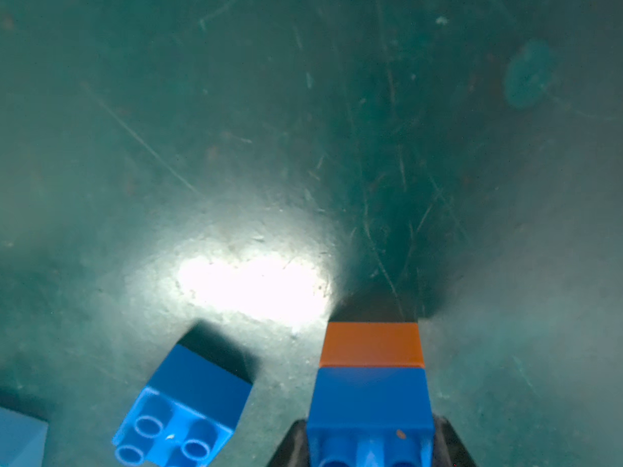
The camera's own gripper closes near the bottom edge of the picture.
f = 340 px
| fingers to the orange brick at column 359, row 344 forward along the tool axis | 2.4 centimetres |
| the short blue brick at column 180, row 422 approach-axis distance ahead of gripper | 1.5 centimetres |
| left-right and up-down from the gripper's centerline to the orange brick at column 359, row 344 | left by 0.1 centimetres / up by 1.1 centimetres |
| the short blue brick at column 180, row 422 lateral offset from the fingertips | left by 6.2 centimetres |
